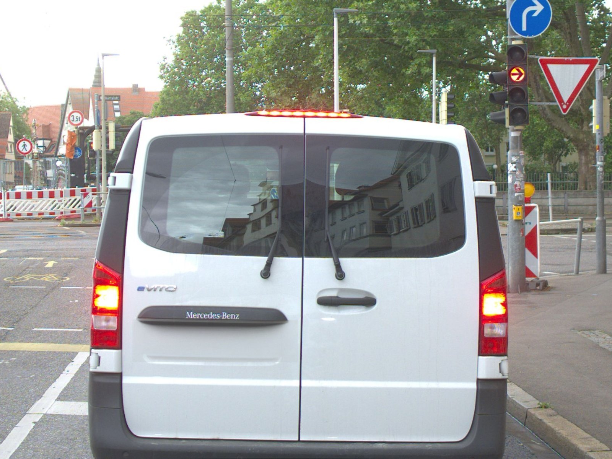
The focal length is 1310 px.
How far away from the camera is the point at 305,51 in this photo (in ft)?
159

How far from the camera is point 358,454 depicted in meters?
5.48

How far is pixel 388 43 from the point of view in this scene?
165 ft

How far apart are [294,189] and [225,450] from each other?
1.12 metres

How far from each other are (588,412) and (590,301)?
8052 millimetres

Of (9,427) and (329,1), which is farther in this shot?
(329,1)

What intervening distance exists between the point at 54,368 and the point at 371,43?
3669cm

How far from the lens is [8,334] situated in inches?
509

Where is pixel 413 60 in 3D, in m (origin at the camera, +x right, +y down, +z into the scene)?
(4.14, -6.47, 50.48)

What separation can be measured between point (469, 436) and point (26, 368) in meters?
6.14

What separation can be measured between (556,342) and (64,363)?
4651 mm

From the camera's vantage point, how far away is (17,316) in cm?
1451

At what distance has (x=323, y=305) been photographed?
17.8 ft

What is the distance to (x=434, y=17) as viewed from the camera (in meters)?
42.1

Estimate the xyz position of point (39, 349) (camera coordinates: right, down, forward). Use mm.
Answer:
(-2435, 1090, 11926)

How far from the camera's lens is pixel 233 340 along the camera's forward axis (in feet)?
17.8

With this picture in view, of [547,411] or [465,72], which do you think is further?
[465,72]

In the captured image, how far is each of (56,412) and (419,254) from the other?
4251mm

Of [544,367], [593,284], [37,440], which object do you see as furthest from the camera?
[593,284]

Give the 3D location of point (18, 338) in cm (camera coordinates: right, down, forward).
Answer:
(-279, 105, 1266)

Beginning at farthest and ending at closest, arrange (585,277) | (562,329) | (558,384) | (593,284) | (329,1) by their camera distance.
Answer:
(329,1), (585,277), (593,284), (562,329), (558,384)

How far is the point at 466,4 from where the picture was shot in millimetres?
42766

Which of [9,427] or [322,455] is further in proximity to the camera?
[9,427]
